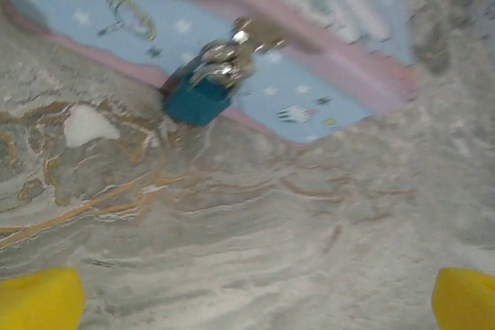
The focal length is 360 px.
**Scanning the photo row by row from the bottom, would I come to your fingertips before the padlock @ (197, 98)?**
Yep.

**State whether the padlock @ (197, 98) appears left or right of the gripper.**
Left.

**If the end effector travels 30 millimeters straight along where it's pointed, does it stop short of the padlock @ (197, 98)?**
Yep.

